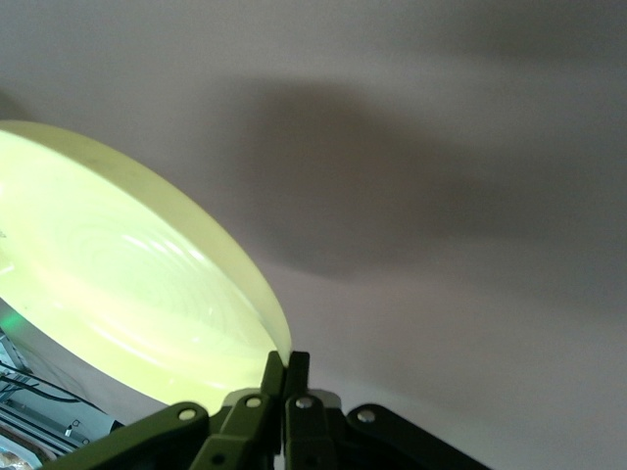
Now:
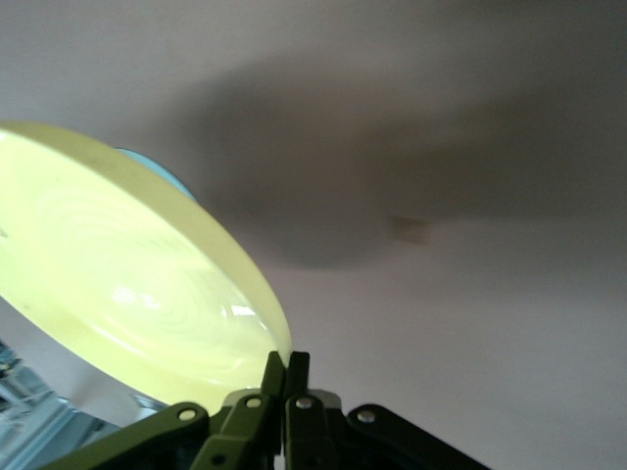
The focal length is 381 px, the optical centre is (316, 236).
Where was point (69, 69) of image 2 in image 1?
out of view
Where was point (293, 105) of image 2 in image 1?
[35, 51]
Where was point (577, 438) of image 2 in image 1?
hidden
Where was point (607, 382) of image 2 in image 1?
hidden
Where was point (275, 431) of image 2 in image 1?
on the gripper
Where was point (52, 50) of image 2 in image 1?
out of view
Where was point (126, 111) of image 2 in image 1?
out of view
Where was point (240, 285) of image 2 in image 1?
moved
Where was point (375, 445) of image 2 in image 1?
on the gripper
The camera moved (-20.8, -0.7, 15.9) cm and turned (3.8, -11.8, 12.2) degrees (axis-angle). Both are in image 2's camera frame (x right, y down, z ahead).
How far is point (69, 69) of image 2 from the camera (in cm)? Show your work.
Same point in image 1: out of view, so can't triangulate
Estimated depth ≈ 34.6 cm
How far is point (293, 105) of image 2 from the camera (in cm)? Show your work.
Same point in image 1: (35, 51)
Lens distortion: small
With the camera's turn undone = (35, 51) rotated by (-3.8, 11.8, -12.2) degrees = (121, 147)
Parallax in x = 121 - 293 = -172 px
Pixels from centre = 121 - 316 = -195 px
Depth = (focal length * move right - pixels from centre * move ahead) / parallax = (381 * (-20.8) - (-195) * 15.9) / (-172) = (-7924.8 - (-3100.5)) / (-172) = -4824.3 / (-172) = 28.0 cm
